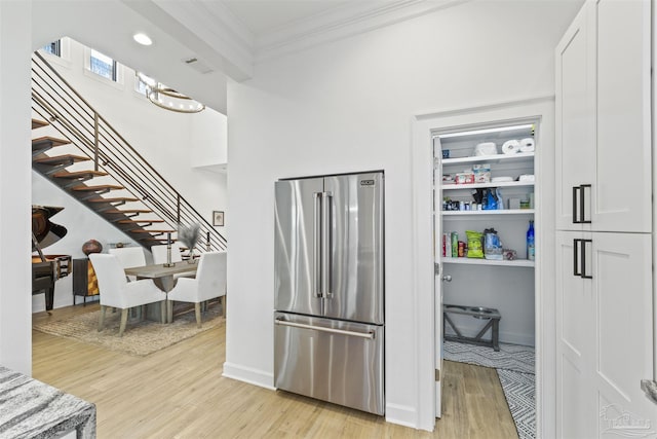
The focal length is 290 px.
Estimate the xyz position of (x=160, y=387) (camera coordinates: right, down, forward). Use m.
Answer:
(-1.40, 1.39, 2.45)

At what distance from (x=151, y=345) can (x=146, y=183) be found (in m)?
4.14

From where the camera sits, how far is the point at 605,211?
1.11m

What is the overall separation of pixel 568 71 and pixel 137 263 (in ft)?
18.0

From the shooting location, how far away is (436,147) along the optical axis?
2.26 meters

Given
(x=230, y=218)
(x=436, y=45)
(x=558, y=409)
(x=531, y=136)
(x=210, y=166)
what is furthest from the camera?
(x=210, y=166)

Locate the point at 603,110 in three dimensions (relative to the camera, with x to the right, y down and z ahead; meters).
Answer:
(1.05, -0.42, 1.12)

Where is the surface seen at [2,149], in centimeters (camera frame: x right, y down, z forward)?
(-119, -25, 107)

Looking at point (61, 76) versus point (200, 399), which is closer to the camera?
point (200, 399)

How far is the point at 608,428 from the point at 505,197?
8.76ft

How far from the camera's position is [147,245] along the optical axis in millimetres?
6332

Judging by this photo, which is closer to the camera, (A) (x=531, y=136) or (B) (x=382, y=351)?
(B) (x=382, y=351)

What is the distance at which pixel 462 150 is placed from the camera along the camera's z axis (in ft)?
11.5

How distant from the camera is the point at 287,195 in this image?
235 cm

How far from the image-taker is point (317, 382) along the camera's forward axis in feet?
7.25

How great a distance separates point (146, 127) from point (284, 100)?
554 cm

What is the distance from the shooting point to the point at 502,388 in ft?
8.01

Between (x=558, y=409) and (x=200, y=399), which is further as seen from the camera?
(x=200, y=399)

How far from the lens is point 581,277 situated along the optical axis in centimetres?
129

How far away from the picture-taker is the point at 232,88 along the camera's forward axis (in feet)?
8.88

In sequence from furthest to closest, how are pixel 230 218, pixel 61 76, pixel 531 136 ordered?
pixel 61 76, pixel 531 136, pixel 230 218

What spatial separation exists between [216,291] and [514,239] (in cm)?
388

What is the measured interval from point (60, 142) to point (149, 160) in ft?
8.62
